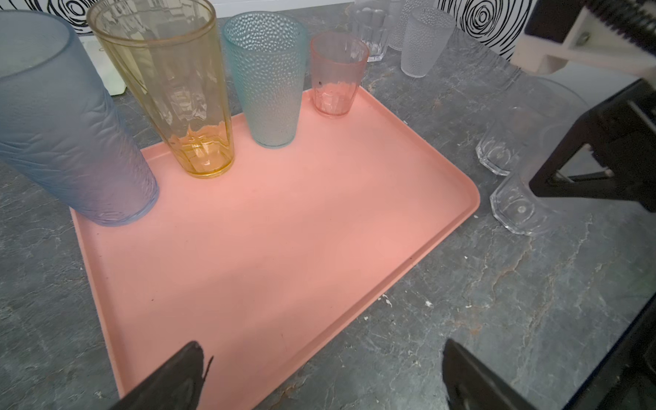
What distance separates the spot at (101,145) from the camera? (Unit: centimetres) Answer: 17.9 centimeters
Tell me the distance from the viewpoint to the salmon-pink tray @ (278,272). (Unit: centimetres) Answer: 23.2 centimeters
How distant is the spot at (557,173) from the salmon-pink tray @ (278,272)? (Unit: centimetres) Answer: 25.8 centimeters
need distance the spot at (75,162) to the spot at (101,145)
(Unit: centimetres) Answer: 1.9 centimeters
